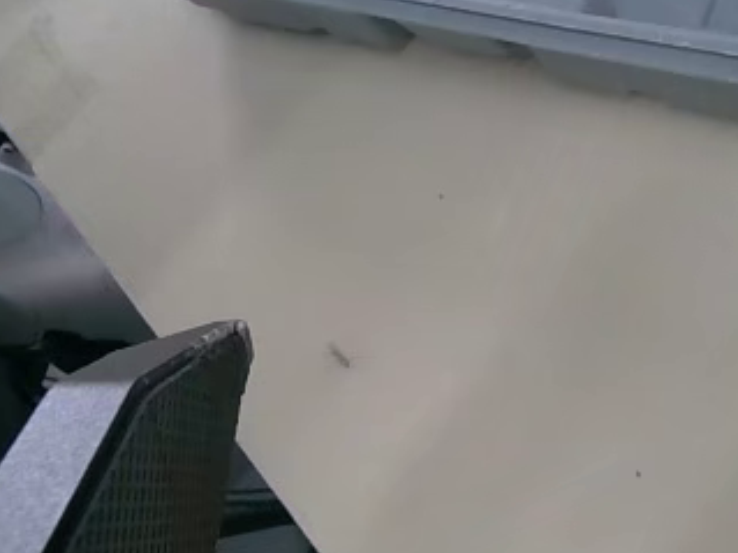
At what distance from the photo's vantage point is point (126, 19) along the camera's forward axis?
0.887 feet

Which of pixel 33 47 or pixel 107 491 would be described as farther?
pixel 33 47

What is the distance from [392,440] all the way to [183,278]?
68 mm

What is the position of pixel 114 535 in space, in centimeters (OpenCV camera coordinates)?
(-1.9, 1.9, 7.0)

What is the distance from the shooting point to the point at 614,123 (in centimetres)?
18.8

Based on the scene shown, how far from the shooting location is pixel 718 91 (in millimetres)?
167

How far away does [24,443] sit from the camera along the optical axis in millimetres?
74

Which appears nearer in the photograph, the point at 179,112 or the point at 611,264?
the point at 611,264

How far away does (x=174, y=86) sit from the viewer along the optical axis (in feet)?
0.824

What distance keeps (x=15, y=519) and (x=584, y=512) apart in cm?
12.5

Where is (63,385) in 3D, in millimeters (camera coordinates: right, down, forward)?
(-26, 9, 81)

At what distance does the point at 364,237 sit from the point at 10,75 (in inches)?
5.65

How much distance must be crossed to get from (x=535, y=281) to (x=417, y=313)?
26mm

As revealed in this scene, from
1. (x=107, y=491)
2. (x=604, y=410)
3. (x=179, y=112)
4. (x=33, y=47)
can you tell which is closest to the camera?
(x=107, y=491)

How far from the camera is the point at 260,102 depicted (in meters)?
0.234

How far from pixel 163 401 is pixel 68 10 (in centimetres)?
23.4

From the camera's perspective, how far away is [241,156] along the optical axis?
230mm

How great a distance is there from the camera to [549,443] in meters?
0.176

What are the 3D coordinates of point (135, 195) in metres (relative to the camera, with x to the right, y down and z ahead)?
(-0.060, -0.021, 0.242)

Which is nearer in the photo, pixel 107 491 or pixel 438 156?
pixel 107 491

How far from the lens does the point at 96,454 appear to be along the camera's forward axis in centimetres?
7.1

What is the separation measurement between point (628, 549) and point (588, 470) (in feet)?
0.053

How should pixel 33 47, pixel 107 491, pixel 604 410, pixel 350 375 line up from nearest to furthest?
pixel 107 491, pixel 604 410, pixel 350 375, pixel 33 47
